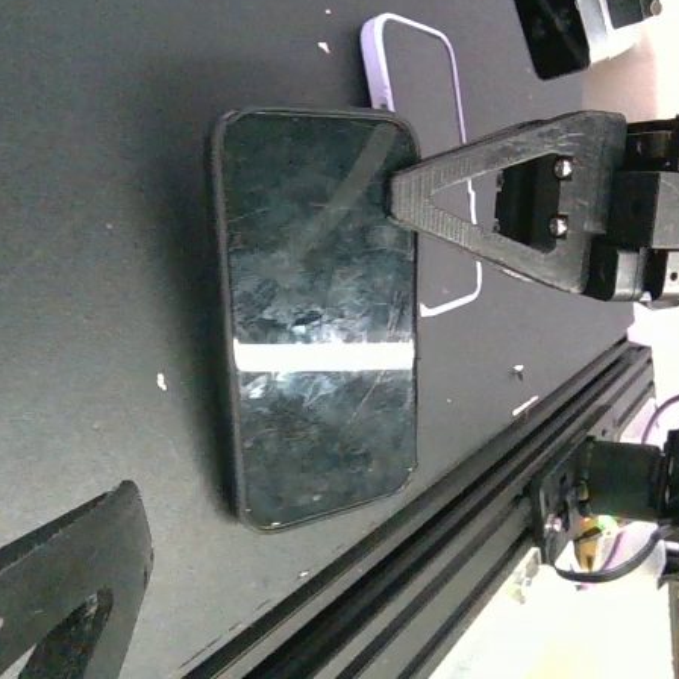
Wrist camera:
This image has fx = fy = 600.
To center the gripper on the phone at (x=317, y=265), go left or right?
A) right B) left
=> B) left
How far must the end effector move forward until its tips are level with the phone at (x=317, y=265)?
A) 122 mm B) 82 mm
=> A) 122 mm
